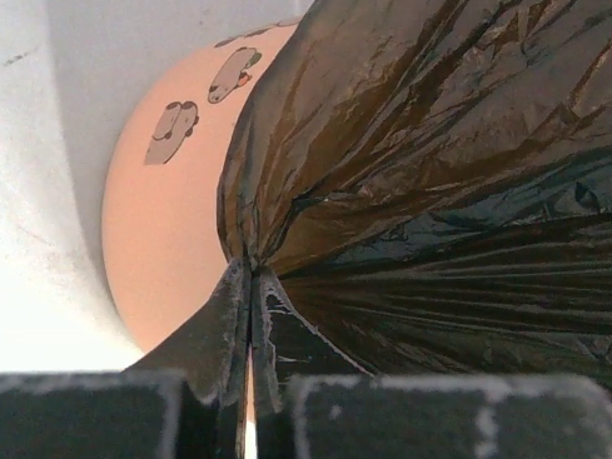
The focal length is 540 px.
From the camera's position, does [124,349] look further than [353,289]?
Yes

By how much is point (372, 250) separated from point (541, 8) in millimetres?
68

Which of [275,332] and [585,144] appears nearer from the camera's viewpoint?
[275,332]

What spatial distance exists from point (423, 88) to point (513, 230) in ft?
0.129

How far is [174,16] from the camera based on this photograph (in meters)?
0.286

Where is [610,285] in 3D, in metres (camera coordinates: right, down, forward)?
(0.063, 0.012, 0.118)

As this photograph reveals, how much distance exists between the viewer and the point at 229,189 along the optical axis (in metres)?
0.146

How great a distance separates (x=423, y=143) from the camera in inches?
5.11

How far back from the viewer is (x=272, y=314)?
102mm

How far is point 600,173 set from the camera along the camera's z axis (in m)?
0.120

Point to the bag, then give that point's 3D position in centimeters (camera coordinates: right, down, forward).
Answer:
(526, 133), at (4.9, -2.2, 12.5)

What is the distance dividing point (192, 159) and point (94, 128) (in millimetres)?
70

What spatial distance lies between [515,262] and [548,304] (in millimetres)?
11

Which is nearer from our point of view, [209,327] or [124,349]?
[209,327]

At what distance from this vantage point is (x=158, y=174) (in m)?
0.225

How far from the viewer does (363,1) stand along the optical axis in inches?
5.49

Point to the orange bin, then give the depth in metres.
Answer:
(164,209), 0.218 metres

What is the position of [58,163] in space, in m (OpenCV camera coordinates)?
(-0.114, -0.030, 0.235)

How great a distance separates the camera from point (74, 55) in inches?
9.34
